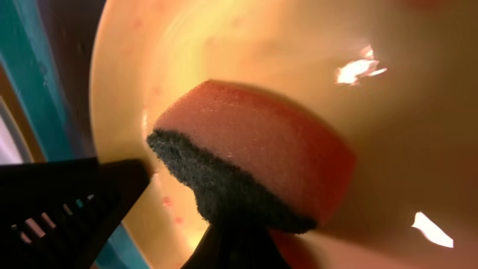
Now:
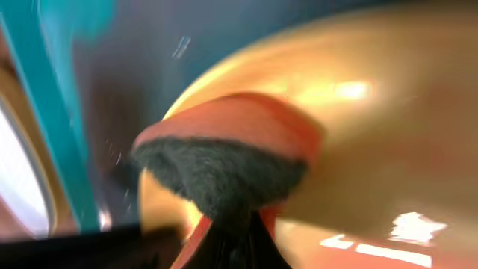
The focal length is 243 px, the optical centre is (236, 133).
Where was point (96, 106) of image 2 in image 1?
[67, 54]
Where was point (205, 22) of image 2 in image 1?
out of view
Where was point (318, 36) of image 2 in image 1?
out of view
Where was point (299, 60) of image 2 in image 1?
out of view
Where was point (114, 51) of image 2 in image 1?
out of view
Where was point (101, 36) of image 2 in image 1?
out of view
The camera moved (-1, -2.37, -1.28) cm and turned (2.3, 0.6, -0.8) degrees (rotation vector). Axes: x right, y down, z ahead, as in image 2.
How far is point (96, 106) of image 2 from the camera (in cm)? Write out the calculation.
Same point in image 1: (67, 54)
Lens distortion: small
With the camera's turn undone = (67, 54) rotated by (-2.3, -0.6, 0.8) degrees = (66, 62)
Disparity in y = 62 - 106 = -44 px
Pixels from centre = 62 - 133 = -71 px
Depth = (focal length · move down - pixels from centre · move ahead) / disparity = (243 · (-2.37) - (-71) · (-1.28)) / (-44) = (-575.91 - 90.88) / (-44) = -666.79 / (-44) = 15.2 cm
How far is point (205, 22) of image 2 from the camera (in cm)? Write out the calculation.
Same point in image 1: out of view, so can't triangulate
Depth ≈ 9.1 cm
